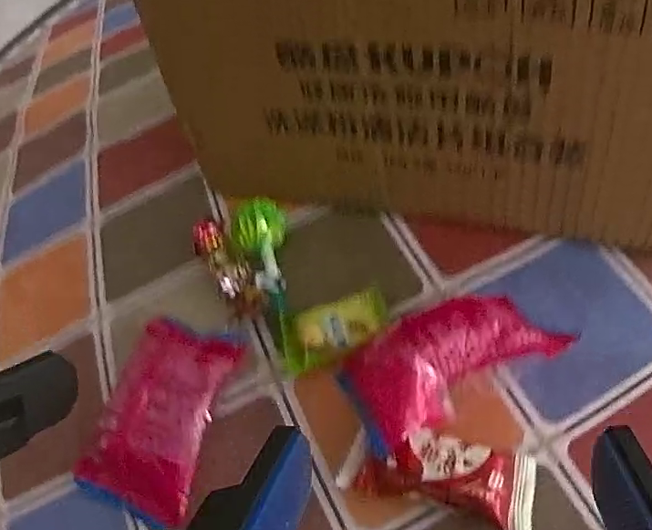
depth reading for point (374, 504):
177 mm
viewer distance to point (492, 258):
231 mm
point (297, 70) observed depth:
206 mm
